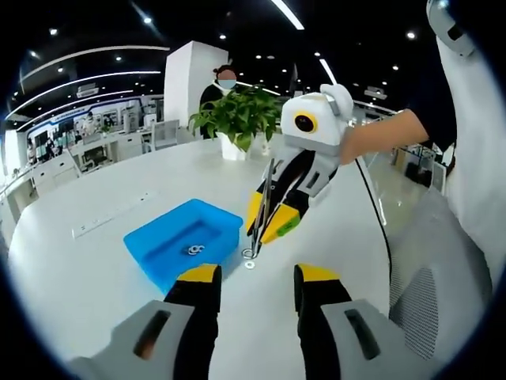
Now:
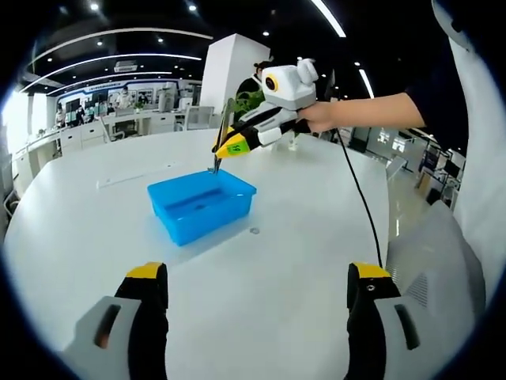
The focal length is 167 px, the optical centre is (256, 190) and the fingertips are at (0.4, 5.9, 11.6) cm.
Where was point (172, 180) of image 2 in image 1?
[149, 224]
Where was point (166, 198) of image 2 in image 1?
[145, 246]
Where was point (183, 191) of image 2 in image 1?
[162, 234]
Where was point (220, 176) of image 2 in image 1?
[199, 207]
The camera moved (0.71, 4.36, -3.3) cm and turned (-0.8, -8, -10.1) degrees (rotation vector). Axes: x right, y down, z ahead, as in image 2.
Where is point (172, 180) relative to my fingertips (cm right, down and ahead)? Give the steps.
Match in image 1: (149, 224)
Lens distortion: too large to triangulate
Estimated depth ≈ 28.6 cm
Right of the camera ≈ -15.7 cm
Down from the camera ≈ -1.8 cm
From the fingertips = (right, down, depth) - fingertips = (-15.7, -1.8, 28.6) - (0.4, 5.9, 11.6) = (-16.1, -7.7, 17.0) cm
Would the fingertips close on that exact spot? no
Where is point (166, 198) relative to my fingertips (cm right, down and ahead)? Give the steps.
Match in image 1: (145, 246)
Lens distortion: too large to triangulate
Estimated depth ≈ 28.4 cm
Right of the camera ≈ -17.0 cm
Down from the camera ≈ 1.4 cm
From the fingertips = (right, down, depth) - fingertips = (-17.0, 1.4, 28.4) - (0.4, 5.9, 11.6) = (-17.4, -4.5, 16.8) cm
Would the fingertips close on that exact spot? no
